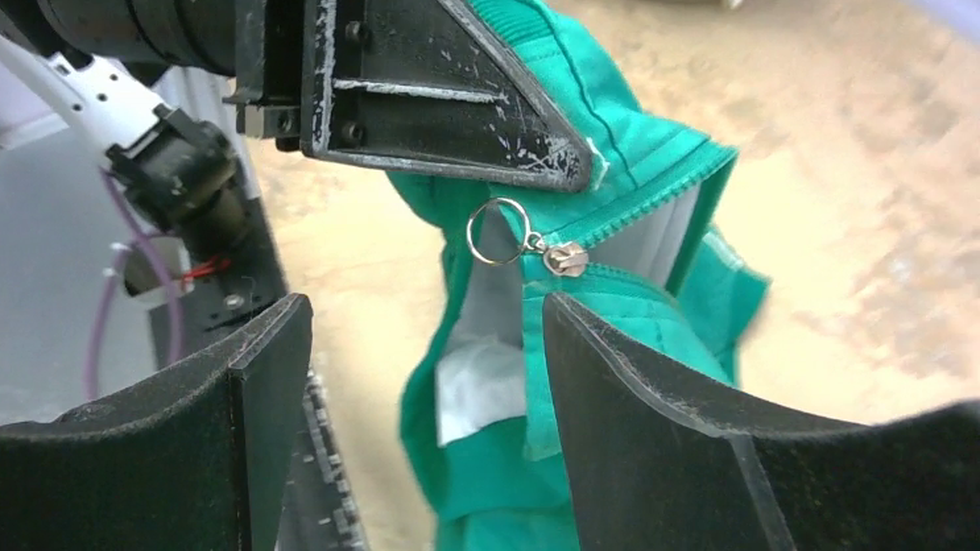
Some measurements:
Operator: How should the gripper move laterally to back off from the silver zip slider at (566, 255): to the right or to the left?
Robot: Left.
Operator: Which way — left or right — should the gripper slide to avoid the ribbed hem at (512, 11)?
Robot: Left.
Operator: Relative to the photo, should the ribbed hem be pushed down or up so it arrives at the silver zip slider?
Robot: Down.
